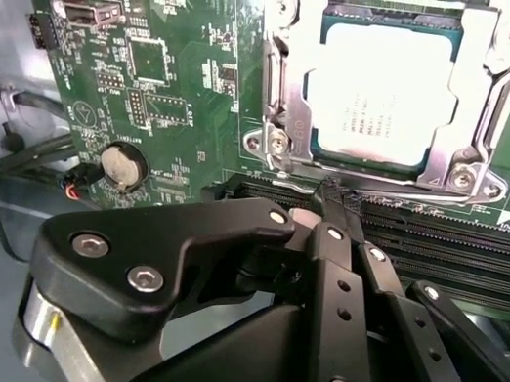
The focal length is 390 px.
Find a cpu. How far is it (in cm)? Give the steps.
Position in the image: (383, 93)
Endpoints: (308, 79), (452, 106)
Size in the image = √((452 − 308)² + (106 − 79)²) = 147 px
True size ≈ 4.8 cm
Distance = focal length × true size ÷ size in the image = 390 × 4.8 ÷ 147 = 12.7 cm
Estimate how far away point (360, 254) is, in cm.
12.1
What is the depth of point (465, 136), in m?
0.13
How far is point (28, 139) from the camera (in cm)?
22.2
